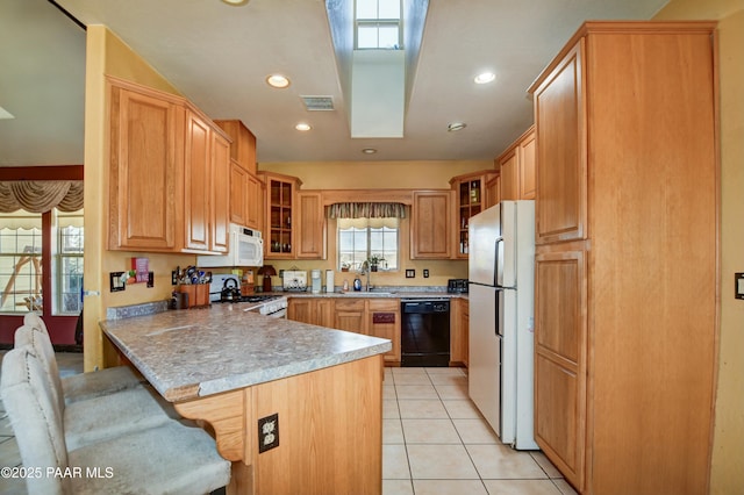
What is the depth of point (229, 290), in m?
3.487
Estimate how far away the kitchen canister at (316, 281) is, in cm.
457.0
